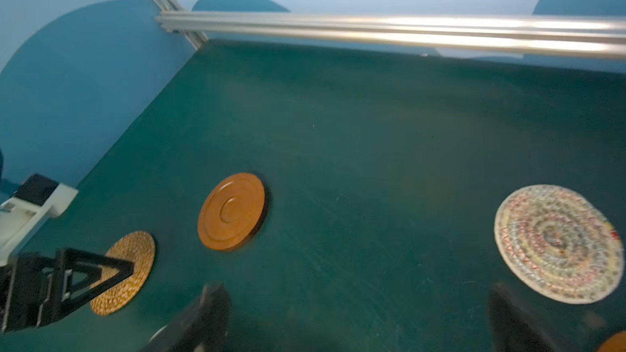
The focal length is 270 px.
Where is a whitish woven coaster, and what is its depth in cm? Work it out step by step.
Location: (558, 243)
Endpoints: (522, 281), (595, 208)
Size in the image = sqrt((595 - 522)^2 + (281 - 208)^2) = 103 px
Physical size ≈ 10.4 cm
Depth = focal length * physical size / size in the image = 270 * 10.4 / 103 = 27.3 cm
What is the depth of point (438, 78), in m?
0.433
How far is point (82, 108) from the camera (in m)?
0.568
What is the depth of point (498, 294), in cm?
8.5
